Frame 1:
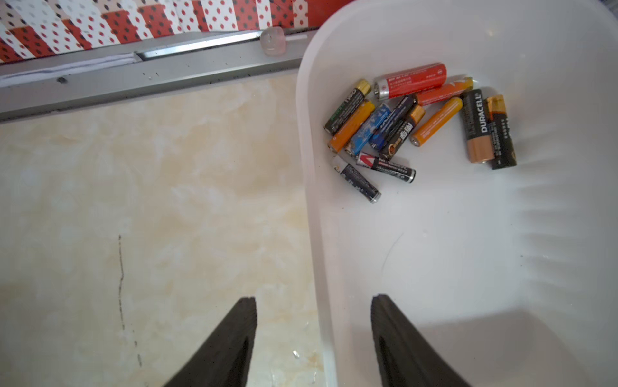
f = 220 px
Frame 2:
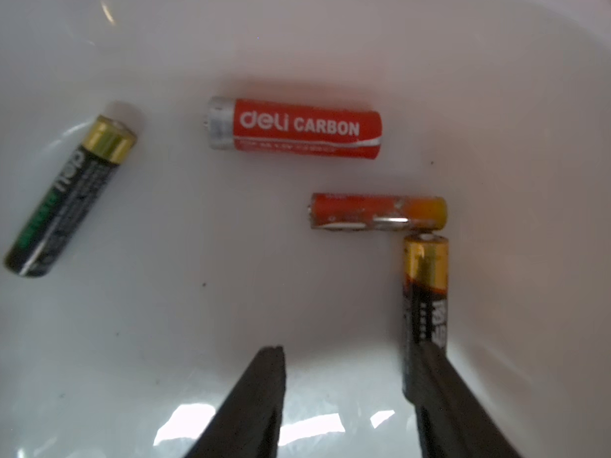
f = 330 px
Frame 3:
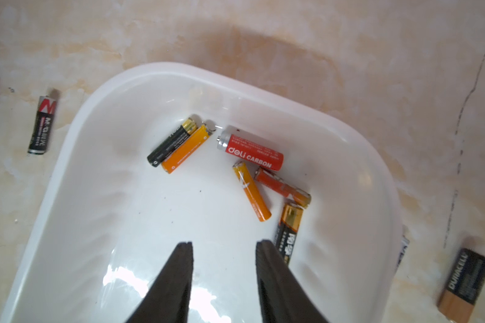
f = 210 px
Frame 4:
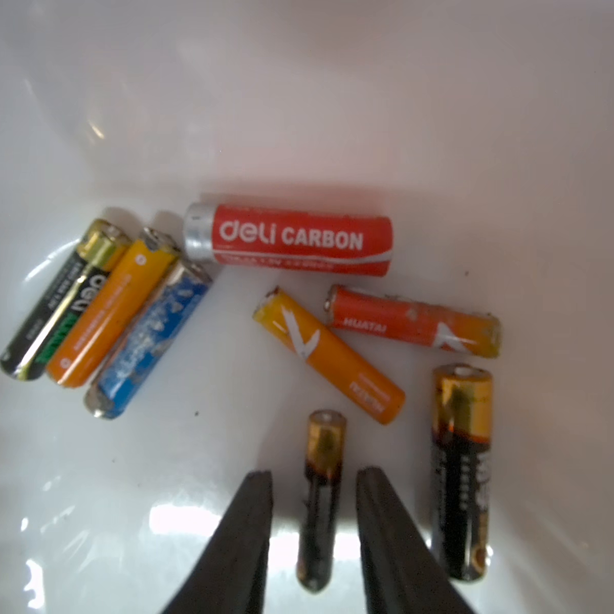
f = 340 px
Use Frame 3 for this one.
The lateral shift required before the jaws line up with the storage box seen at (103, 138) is 67 millimetres to the left.
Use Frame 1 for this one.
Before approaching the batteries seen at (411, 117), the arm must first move 72 millimetres to the right and 62 millimetres up.
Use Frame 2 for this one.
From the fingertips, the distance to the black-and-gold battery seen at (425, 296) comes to 31 millimetres.
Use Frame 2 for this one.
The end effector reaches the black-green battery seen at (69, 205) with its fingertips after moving 73 millimetres to the left, 44 millimetres up and 12 millimetres forward.
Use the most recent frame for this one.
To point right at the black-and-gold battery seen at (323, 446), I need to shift 3 millimetres to the right and 16 millimetres up.
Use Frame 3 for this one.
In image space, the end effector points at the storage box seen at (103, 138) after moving up.
